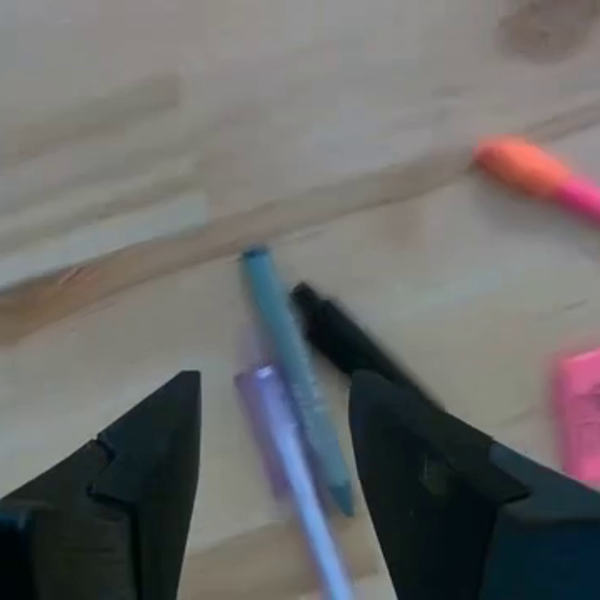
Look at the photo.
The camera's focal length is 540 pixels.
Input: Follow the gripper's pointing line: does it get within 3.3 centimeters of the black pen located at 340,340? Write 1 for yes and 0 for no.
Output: 1
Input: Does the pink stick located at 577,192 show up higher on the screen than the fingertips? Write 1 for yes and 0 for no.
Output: 1.
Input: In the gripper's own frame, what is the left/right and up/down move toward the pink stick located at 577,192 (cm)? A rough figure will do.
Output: The gripper is lined up with the pink stick located at 577,192 once it moves 9 centimeters to the right and 3 centimeters up.
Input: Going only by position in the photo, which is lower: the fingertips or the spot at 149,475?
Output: The spot at 149,475 is lower in the photo.
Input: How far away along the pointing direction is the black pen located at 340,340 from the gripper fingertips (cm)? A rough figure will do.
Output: To be level with the black pen located at 340,340, the gripper must still advance 5 centimeters.
